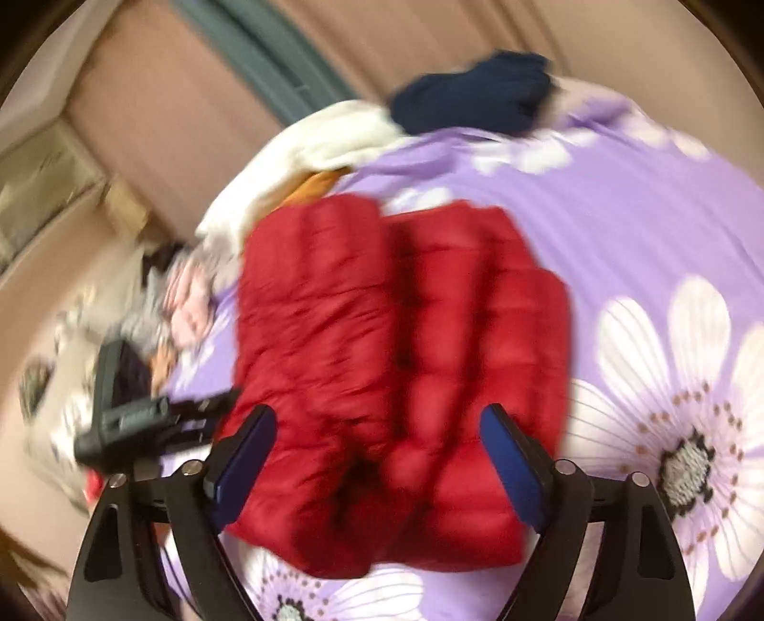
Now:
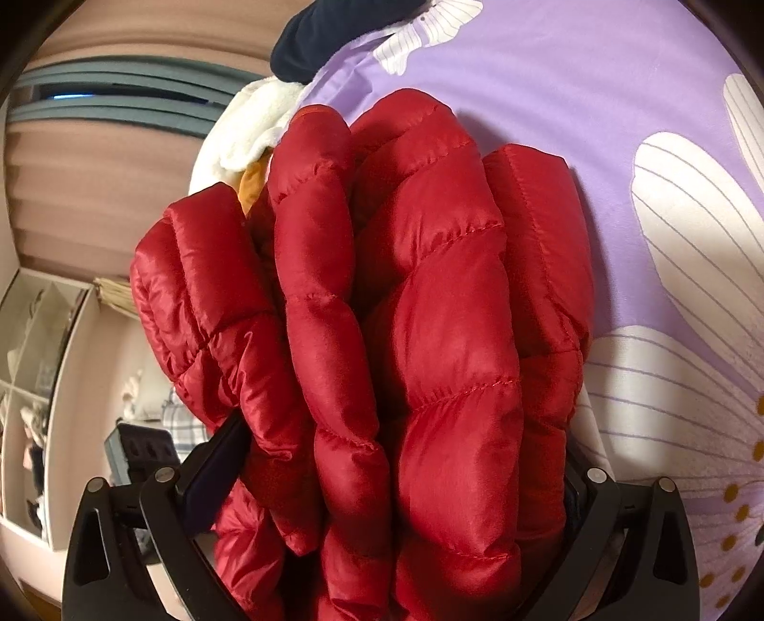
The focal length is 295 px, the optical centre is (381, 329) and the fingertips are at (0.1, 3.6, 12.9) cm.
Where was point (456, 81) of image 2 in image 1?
[528, 212]
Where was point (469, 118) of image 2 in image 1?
[528, 243]
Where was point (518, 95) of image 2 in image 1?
[563, 244]
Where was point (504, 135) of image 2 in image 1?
[542, 261]
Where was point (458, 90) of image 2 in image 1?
[528, 219]
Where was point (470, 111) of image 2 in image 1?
[530, 239]
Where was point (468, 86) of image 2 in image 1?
[536, 221]
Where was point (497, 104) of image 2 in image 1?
[548, 243]
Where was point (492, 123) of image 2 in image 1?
[540, 254]
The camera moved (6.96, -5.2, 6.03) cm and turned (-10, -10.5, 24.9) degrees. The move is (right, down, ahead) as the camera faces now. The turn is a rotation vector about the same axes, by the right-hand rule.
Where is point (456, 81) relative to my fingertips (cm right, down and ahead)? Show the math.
Match in image 1: (528, 212)
Lens distortion: large, but it mostly cancels out here
Without the rotation = (528, 212) rotated by (10, 10.5, -24.9) degrees = (530, 53)
Parallax in x = 530 - 456 = 74 px
Pixels from centre = 530 - 381 = 149 px
Depth = (focal length × move right - pixels from centre × move ahead) / parallax = (295 × 6.96 - 149 × 6.03) / 74 = (2053.2 - 898.47) / 74 = 1154.73 / 74 = 15.6 cm
Right of the camera ≈ 5.5 cm
Down from the camera ≈ -18.3 cm
From the fingertips = (right, down, depth) - fingertips = (5.5, -18.3, 15.6) - (0.1, 3.6, 12.9) = (5.4, -21.9, 2.7) cm
Between the fingers? no
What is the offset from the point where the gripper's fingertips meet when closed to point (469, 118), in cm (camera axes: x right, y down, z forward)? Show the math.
Match in image 1: (528, 243)
Lens distortion: large, but it mostly cancels out here
Without the rotation = (528, 243) rotated by (10, 10.5, -24.9) degrees = (544, 91)
Parallax in x = 544 - 469 = 75 px
Pixels from centre = 544 - 381 = 163 px
Depth = (focal length × move right - pixels from centre × move ahead) / parallax = (295 × 6.96 - 163 × 6.03) / 75 = (2053.2 - 982.89) / 75 = 1070.31 / 75 = 14.3 cm
Right of the camera ≈ 5.4 cm
Down from the camera ≈ -13.1 cm
From the fingertips = (right, down, depth) - fingertips = (5.4, -13.1, 14.3) - (0.1, 3.6, 12.9) = (5.3, -16.7, 1.4) cm
Between the fingers? no
